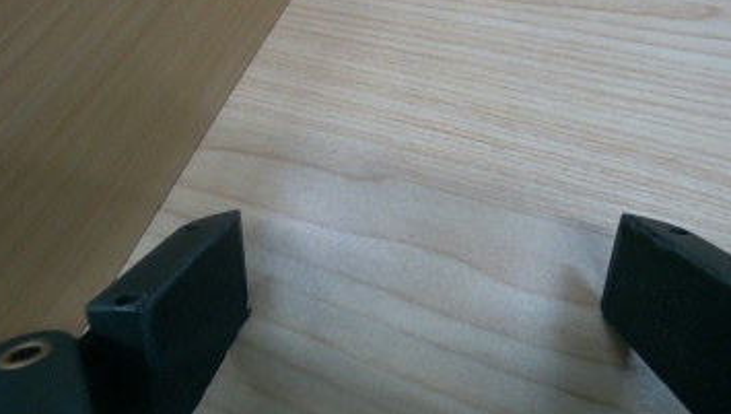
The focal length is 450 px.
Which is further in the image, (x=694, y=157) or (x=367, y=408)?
(x=694, y=157)

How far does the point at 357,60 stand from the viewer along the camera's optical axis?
13.7cm

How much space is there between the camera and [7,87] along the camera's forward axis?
0.076 metres

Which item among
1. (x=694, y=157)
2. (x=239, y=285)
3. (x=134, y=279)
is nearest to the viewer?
(x=134, y=279)

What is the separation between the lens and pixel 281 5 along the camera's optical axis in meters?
0.147

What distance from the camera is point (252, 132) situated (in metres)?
0.125

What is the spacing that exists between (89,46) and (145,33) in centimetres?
1.4

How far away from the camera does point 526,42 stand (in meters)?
0.139

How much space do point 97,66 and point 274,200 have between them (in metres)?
0.046

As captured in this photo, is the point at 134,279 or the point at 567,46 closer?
the point at 134,279

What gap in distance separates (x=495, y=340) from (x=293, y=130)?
75mm

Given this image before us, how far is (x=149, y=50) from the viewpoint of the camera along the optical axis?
102 mm

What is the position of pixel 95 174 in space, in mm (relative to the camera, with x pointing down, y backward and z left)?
(-7, -95, 56)

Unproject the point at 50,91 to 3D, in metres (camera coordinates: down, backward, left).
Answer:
(-0.021, -0.083, 0.057)

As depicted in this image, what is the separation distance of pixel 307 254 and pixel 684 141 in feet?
0.348

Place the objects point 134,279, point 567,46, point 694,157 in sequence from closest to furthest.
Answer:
point 134,279, point 694,157, point 567,46

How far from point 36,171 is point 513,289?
0.325ft

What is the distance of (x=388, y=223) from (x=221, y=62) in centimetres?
6.5

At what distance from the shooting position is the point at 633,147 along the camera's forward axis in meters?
0.119

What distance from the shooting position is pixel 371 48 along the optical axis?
0.458 feet

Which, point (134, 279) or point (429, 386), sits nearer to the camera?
point (134, 279)

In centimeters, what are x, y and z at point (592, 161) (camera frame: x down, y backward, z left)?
(-1.2, -11.7, -6.0)

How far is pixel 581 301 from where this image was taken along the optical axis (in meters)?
0.099
